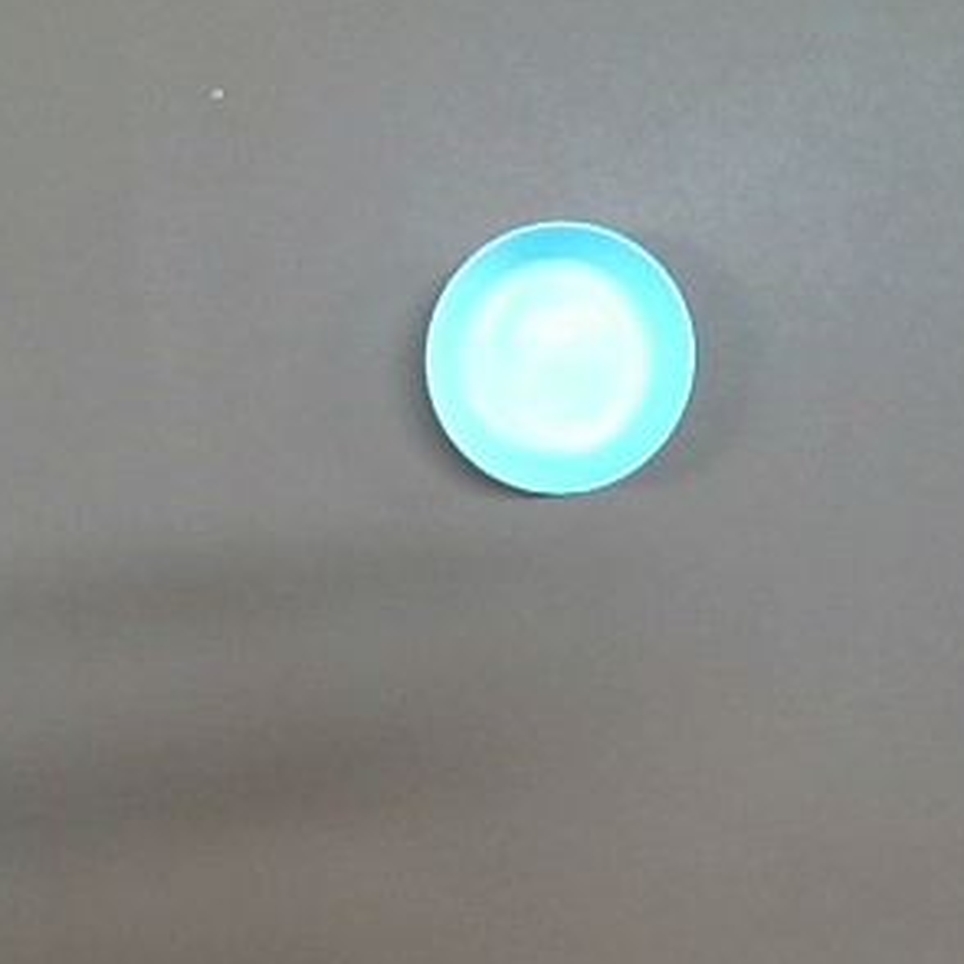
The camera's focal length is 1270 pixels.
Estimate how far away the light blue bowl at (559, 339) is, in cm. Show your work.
Physical span ≈ 12.5 cm
Opposite edges: (560, 221), (560, 493)
Span in the image = 493 - 221 = 272 px
Distance = focal length * physical span / span in the image = 1270 * 12.5 / 272 = 58.4 cm
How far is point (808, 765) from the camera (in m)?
0.641
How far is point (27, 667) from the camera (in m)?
0.649
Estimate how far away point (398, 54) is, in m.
0.580
